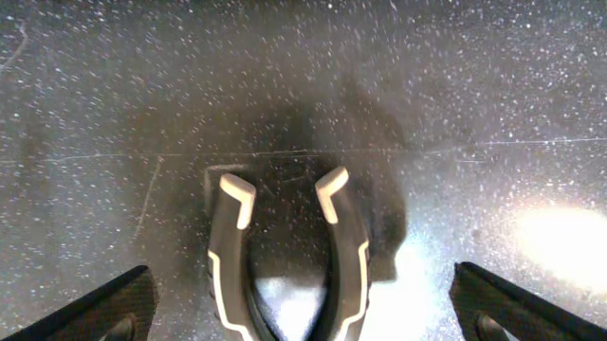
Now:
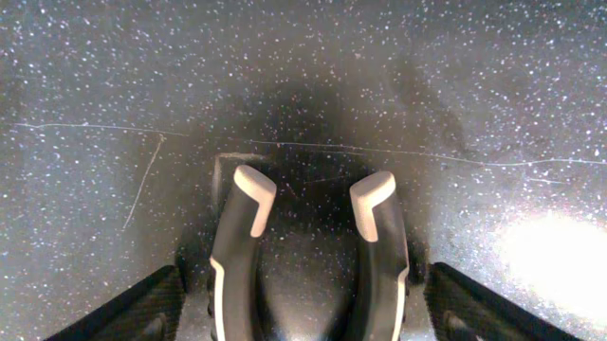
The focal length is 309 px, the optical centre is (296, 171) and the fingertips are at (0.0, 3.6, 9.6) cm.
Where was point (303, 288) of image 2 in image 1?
[288, 270]
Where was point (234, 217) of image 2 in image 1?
[223, 216]
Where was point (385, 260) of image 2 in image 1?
[346, 238]
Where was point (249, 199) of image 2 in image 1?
[234, 200]
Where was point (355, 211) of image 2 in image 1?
[320, 201]
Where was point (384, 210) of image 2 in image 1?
[340, 197]
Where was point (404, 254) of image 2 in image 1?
[362, 232]
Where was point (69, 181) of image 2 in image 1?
[88, 202]
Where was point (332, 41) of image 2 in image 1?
[287, 68]
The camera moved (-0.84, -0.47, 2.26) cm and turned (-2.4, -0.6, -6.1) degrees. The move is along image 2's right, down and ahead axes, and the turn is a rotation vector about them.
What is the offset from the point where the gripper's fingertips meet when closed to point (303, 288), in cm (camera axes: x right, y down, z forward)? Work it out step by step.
Same point in image 1: (288, 270)
Lens distortion: small
Corrected for the turn = (288, 270) rotated by (2.4, 0.6, 6.1) degrees = (282, 255)
Shift in y = 255 - 288 = -33 px
Pixels from centre = 255 - 171 = 84 px
Depth = (focal length × move down - pixels from centre × move ahead) / shift = (309 × (-0.47) - 84 × 2.26) / (-33) = (-145.23 - 189.84) / (-33) = -335.07 / (-33) = 10.2 cm
Right of the camera = (x - centre x) × depth / focal length = (303 - 296) × 10.2 / 309 = 0.2 cm
Down from the camera = (y - centre y) × depth / focal length = (288 - 171) × 10.2 / 309 = 3.9 cm
Offset = (right, down, depth) - fingertips = (0.2, 3.9, 10.2) - (0.0, 3.6, 9.6) = (0.2, 0.3, 0.6) cm
If I closed now, would that point be between the fingertips? yes
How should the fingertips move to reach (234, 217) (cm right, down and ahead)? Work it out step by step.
Same point in image 1: (223, 216)
Lens distortion: small
Corrected for the turn = (223, 216) rotated by (2.4, 0.6, 6.1) degrees = (223, 195)
Shift in y = 195 - 217 = -22 px
Pixels from centre = 195 - 171 = 24 px
Depth = (focal length × move down - pixels from centre × move ahead) / shift = (309 × (-0.47) - 24 × 2.26) / (-22) = (-145.23 - 54.24) / (-22) = -199.47 / (-22) = 9.1 cm
Right of the camera = (x - centre x) × depth / focal length = (234 - 296) × 9.1 / 309 = -1.8 cm
Down from the camera = (y - centre y) × depth / focal length = (217 - 171) × 9.1 / 309 = 1.4 cm
Offset = (right, down, depth) - fingertips = (-1.8, 1.4, 9.1) - (0.0, 3.6, 9.6) = (-1.8, -2.2, -0.5) cm
If I closed now, would that point be between the fingertips? no
